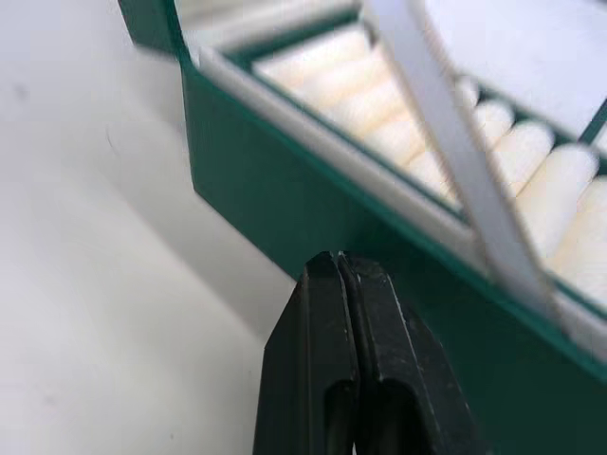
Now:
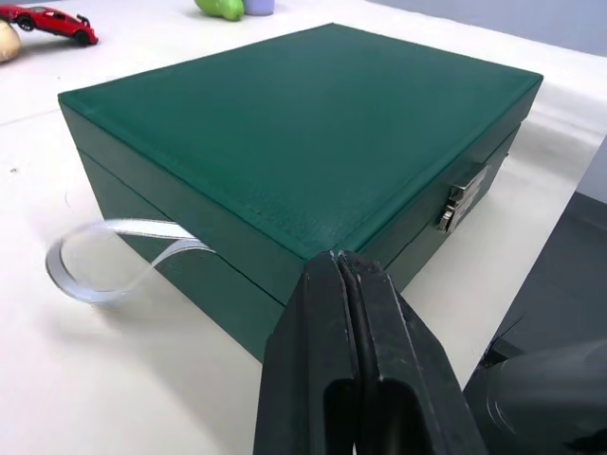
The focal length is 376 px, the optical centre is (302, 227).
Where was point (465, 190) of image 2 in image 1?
out of view
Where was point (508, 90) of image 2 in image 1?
out of view
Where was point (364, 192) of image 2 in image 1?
out of view
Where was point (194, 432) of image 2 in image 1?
out of view
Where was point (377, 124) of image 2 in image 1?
out of view
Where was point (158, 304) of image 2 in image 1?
hidden
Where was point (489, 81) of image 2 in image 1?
out of view
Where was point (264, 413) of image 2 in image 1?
on the gripper
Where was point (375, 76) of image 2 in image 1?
out of view
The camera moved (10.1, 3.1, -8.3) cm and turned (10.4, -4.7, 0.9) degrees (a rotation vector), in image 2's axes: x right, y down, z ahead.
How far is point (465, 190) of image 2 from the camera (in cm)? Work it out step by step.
Match in image 1: out of view, so can't triangulate
Depth by eye ≈ 17.0 cm
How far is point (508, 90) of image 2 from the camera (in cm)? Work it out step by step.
Match in image 1: out of view, so can't triangulate
Depth by eye ≈ 20.9 cm
